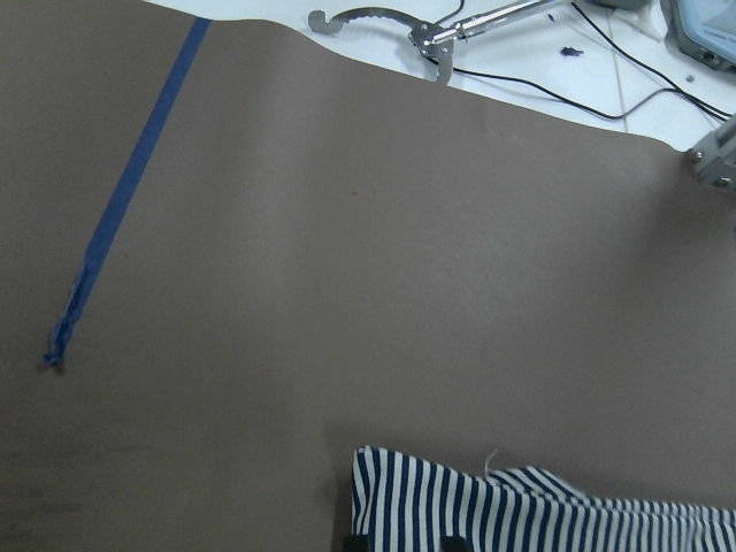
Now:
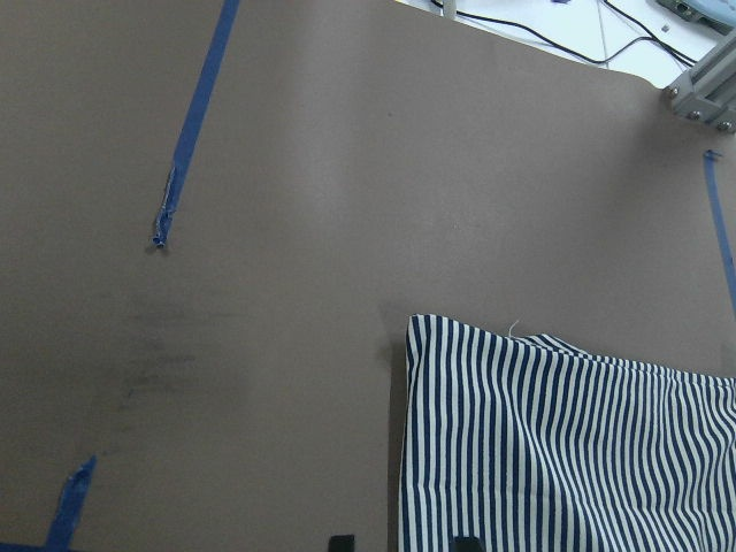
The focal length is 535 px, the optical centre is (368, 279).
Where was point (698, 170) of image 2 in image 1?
[728, 246]
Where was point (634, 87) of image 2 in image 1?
[649, 151]
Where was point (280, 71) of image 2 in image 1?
[226, 148]
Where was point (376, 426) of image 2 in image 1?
out of view
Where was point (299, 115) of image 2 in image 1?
[244, 198]
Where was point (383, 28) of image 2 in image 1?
[353, 94]
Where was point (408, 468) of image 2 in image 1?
out of view
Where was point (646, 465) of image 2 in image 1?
out of view
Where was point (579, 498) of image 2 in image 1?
out of view
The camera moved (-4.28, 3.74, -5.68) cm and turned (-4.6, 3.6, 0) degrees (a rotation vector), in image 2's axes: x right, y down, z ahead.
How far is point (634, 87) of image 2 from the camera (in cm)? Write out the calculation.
Match in image 1: (649, 151)
Lens distortion: small
With the camera's turn undone = (649, 151) rotated by (4.6, -3.6, 0) degrees = (613, 109)
Shift in y = 109 - 87 = 22 px
Pixels from centre = 109 - 279 = -170 px
Depth = (focal length × move down - pixels from centre × move ahead) / shift = (535 × 3.74 - (-170) × (-5.68)) / 22 = (2000.9 - 965.6) / 22 = 1035.3 / 22 = 47.1 cm
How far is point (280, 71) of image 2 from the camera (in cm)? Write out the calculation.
Match in image 1: (226, 148)
Lens distortion: small
With the camera's turn undone = (226, 148) rotated by (4.6, -3.6, 0) degrees = (185, 98)
Shift in x = 185 - 280 = -95 px
Pixels from centre = 185 - 368 = -183 px
Depth = (focal length × move right - pixels from centre × move ahead) / shift = (535 × (-4.28) - (-183) × (-5.68)) / (-95) = (-2289.8 - 1039.44) / (-95) = -3329.24 / (-95) = 35.0 cm
